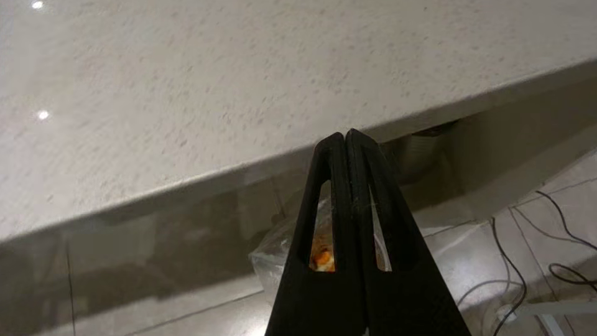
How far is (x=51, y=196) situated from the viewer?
281 millimetres

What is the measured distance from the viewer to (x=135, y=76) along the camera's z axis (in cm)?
31.4

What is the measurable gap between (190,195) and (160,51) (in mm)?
122

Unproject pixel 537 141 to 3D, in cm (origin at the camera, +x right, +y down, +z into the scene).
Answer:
(45.4, -5.0, 74.1)

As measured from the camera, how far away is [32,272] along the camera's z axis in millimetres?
1134

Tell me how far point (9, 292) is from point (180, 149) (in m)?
1.143

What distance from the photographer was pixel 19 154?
0.294 meters

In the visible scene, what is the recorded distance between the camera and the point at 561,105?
64.9cm

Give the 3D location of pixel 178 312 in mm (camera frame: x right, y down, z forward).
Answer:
(-318, 380, 1073)

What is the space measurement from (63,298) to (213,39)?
1.062 meters

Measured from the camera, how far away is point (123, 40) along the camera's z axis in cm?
32.8

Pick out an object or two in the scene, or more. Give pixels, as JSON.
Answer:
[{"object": "crinkled clear bag", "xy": [272, 256]}]

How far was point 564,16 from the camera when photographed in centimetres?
31.6

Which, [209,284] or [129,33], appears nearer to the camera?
[129,33]

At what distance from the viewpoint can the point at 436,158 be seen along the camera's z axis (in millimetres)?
1040

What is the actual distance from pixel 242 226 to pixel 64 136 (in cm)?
87.3

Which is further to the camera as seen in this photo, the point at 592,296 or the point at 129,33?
the point at 592,296
